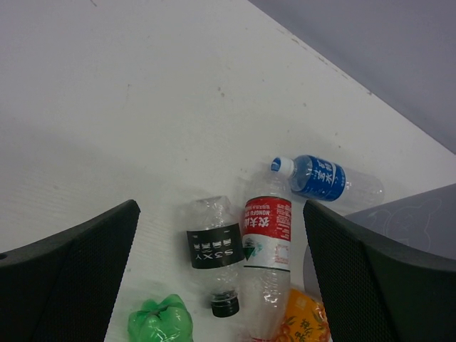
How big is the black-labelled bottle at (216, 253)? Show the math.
True size ≈ 13.3 cm
Opposite edges: (208, 198), (225, 316)
Size in pixels = sqrt((225 - 208)^2 + (316 - 198)^2) = 119 px
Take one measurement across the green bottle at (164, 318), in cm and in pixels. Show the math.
True size ≈ 5.8 cm
Opposite edges: (129, 318), (191, 318)
Size in pixels = 191 - 129 = 62 px
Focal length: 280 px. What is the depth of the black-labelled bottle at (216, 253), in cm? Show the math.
Depth = focal length * true size / size in pixels = 280 * 13.3 / 119 = 31.3 cm
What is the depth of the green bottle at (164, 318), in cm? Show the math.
Depth = focal length * true size / size in pixels = 280 * 5.8 / 62 = 26.2 cm
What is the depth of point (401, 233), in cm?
29.7
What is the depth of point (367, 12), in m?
0.54
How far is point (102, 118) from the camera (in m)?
0.34
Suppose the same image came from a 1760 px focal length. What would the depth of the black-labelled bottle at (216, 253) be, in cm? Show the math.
Depth = focal length * true size / size in pixels = 1760 * 13.3 / 119 = 196.7 cm
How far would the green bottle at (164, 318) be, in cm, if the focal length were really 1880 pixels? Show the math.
Depth = focal length * true size / size in pixels = 1880 * 5.8 / 62 = 175.9 cm
